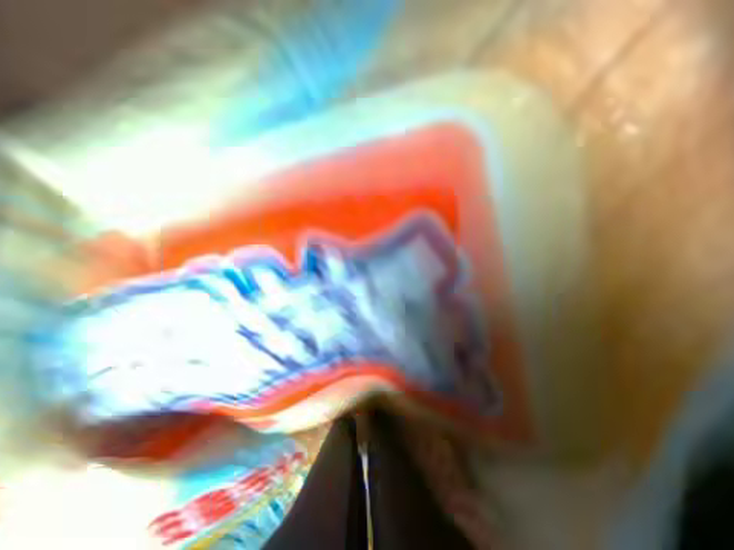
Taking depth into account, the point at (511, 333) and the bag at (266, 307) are 0.053 m apart.
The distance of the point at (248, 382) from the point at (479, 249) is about 0.060 m.
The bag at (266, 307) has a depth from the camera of 0.112 m.
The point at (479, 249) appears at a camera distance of 0.099 m.
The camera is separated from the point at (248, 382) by 0.114 m.
